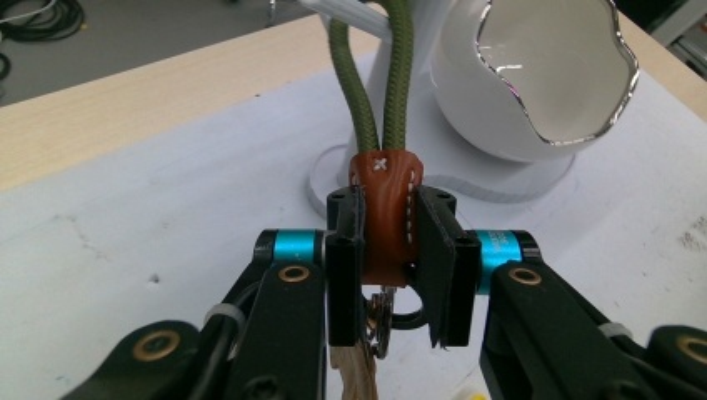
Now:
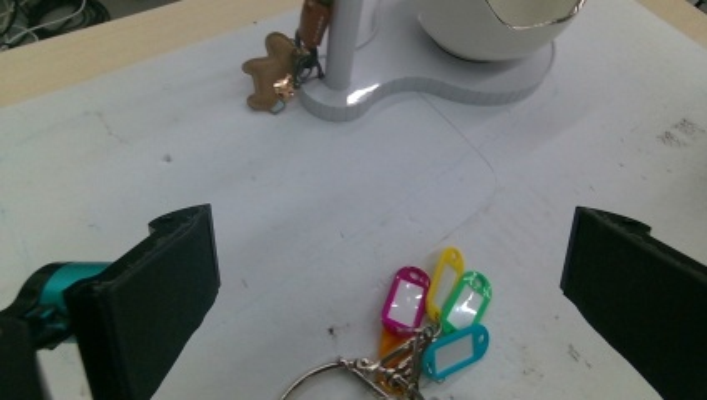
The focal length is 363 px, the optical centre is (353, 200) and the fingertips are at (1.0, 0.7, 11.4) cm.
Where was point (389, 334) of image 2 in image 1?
out of view
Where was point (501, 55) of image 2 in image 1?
[527, 159]
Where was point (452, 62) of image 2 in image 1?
[474, 155]
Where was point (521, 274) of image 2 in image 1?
out of view
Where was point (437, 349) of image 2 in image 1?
out of view
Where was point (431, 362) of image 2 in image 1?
out of view
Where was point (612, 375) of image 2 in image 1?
out of view
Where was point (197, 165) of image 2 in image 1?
[190, 288]
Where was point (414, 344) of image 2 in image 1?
out of view
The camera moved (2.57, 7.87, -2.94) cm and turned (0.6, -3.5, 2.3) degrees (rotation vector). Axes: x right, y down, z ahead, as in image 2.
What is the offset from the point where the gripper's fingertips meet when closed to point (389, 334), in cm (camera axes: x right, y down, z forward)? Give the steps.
Same point in image 1: out of view, so can't triangulate
Estimated depth ≈ 19.8 cm
Right of the camera = (x − centre x) × depth / focal length = (389 − 353) × 19.8 / 363 = 2.0 cm
Down from the camera = (y − centre y) × depth / focal length = (334 − 200) × 19.8 / 363 = 7.3 cm
From the fingertips = (right, down, depth) − fingertips = (2.0, 7.3, 19.8) − (1.0, 0.7, 11.4) = (1.0, 6.6, 8.4) cm
Between the fingers? no
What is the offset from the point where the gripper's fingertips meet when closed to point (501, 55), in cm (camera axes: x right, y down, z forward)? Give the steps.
Same point in image 1: (527, 159)
Lens distortion: small
Corrected for the turn = (527, 159) rotated by (-0.6, 3.5, -2.3) degrees = (553, 154)
Disparity in y = 154 − 55 = 99 px
Pixels from centre = 154 − 200 = -46 px
Depth = (focal length × move down − pixels from centre × move ahead) / disparity = (363 × 7.87 − (-46) × (-2.94)) / 99 = (2856.81 − 135.24) / 99 = 2721.57 / 99 = 27.5 cm
Right of the camera = (x − centre x) × depth / focal length = (501 − 353) × 27.5 / 363 = 11.2 cm
Down from the camera = (y − centre y) × depth / focal length = (55 − 200) × 27.5 / 363 = -11.0 cm
From the fingertips = (right, down, depth) − fingertips = (11.2, -11.0, 27.5) − (1.0, 0.7, 11.4) = (10.2, -11.7, 16.1) cm
Between the fingers? no
